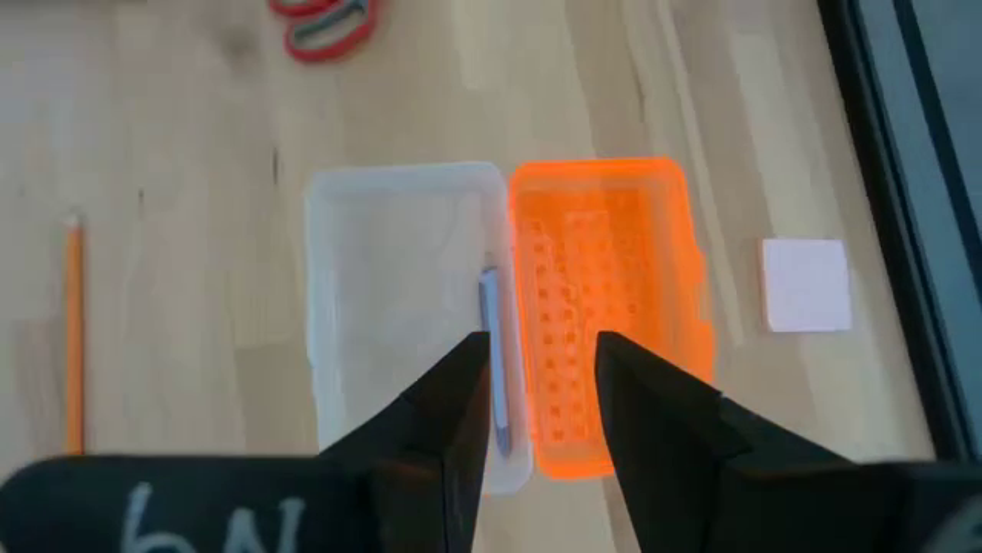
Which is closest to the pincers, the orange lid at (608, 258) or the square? The jaws are nearer to one of the orange lid and the square, namely the orange lid.
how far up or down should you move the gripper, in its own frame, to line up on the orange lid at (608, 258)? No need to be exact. The TCP, moving up or down in the end effector's frame to center on the orange lid at (608, 258), needs to go 6 cm down.
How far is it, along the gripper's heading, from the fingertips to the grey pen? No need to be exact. In the gripper's forward direction, the gap from the tips to the grey pen measures 24 cm.
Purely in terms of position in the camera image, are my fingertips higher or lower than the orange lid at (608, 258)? In the camera image, the fingertips appear lower than the orange lid at (608, 258).
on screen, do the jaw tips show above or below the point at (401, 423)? The jaw tips appear above the point at (401, 423) in the picture.
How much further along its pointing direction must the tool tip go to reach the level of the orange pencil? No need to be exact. Only counting the approach direction, the orange pencil is forward of the fingertip plane by 22 cm.
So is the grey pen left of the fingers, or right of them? Aligning the TCP with the grey pen requires a shift to the left.
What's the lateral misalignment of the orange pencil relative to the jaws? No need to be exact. To be in line with the orange pencil, the fingertips should slide 28 cm left.
